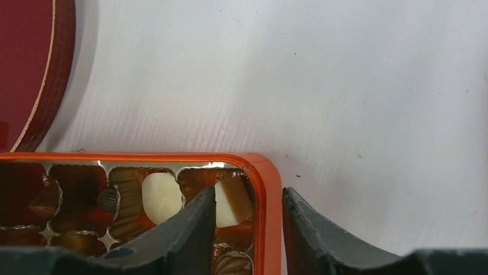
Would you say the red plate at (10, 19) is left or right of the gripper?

Left

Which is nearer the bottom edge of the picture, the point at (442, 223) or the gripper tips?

The point at (442, 223)

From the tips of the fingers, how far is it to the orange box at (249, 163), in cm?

1.5 cm

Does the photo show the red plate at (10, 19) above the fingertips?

Yes

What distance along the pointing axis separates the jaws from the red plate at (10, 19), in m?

0.160 m

